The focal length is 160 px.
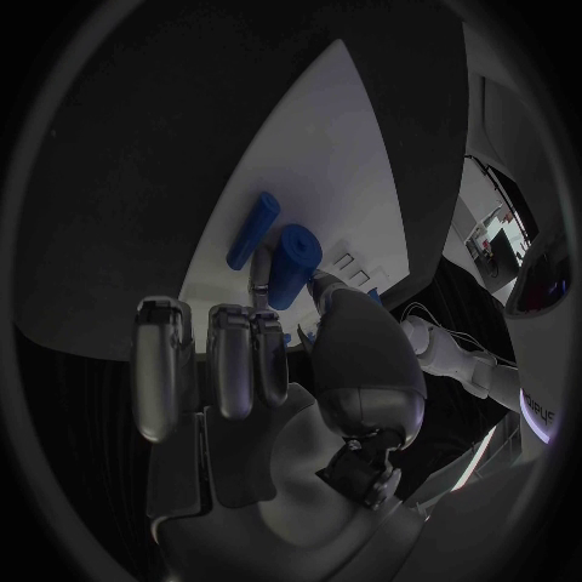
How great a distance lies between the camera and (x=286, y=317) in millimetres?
265

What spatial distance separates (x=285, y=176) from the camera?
9.0cm

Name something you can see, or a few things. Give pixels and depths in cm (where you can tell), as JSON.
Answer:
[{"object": "blue cylinder", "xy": [292, 261]}, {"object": "board", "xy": [327, 159], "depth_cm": 8.7}]

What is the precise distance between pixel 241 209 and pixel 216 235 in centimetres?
2.5

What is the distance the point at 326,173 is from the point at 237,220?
0.064 m

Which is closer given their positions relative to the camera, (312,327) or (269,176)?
(269,176)

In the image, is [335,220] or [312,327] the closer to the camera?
[335,220]

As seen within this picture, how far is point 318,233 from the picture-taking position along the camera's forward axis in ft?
0.451

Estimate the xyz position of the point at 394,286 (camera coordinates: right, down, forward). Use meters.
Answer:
(0.277, -0.007, 0.367)

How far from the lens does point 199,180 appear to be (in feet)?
0.257

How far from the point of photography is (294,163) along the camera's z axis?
0.084m

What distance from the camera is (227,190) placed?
3.38 inches

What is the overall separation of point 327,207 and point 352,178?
0.084 ft

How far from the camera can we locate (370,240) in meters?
0.169

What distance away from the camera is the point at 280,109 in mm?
60

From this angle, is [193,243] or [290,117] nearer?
[290,117]

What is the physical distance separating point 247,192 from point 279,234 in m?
0.041

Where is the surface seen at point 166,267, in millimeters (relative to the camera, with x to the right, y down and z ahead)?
(-103, -16, 118)
